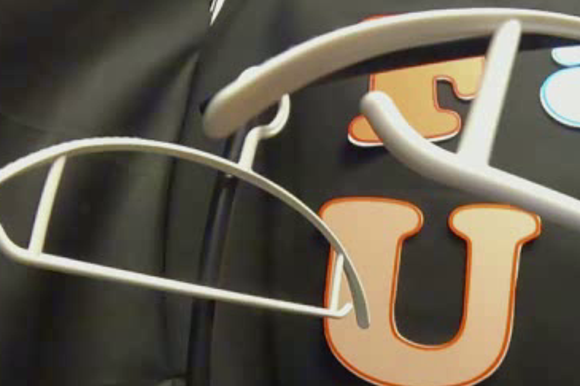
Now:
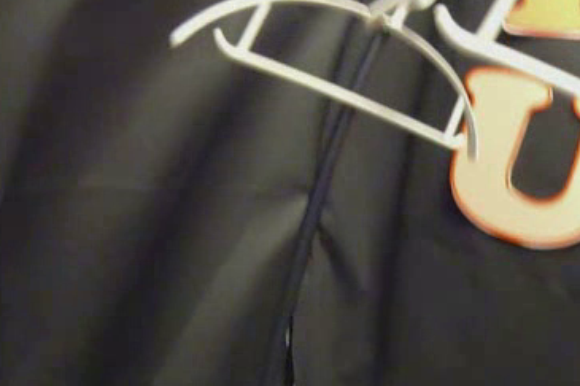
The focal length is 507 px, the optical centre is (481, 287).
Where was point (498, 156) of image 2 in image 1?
[379, 302]
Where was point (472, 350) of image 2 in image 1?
out of view
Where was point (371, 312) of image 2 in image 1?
out of view
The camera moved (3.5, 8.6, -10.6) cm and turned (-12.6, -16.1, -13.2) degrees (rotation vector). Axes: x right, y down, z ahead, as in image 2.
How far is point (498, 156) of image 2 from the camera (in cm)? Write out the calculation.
In image 1: (379, 302)
Lens distortion: too large to triangulate
Depth by eye ≈ 83.0 cm
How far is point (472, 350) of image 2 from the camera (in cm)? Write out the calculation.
In image 1: out of view, so can't triangulate
Depth by eye ≈ 88.3 cm
